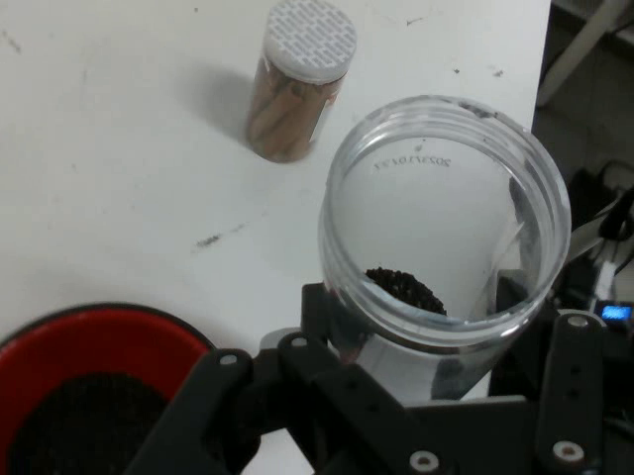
- For the log: distance between the spot at pixel (63,176) and the lidded jar located at (297,84)?
A. 8.6cm B. 18.6cm C. 27.3cm D. 12.6cm
- B
- Find the real distance, not the image one, between the spot at pixel (218,179) and the red bowl located at (94,341).
A. 16.8cm B. 31.4cm C. 4.8cm D. 9.0cm
- A
- Quick one: the red bowl located at (94,341) nearer the lens than the spot at pixel (461,91)?
A. Yes B. No
- A
- Measure how far the spot at pixel (80,387) and the spot at pixel (45,336) are from each other.
A. 1.8cm B. 2.6cm C. 5.1cm D. 3.6cm
- C
- Tell me the distance from the viewpoint to the spot at pixel (80,387).
A. 37.2cm B. 65.0cm
- A
- Camera distance of the lidded jar located at (297,84)?
A. 41.4cm B. 22.1cm
- A
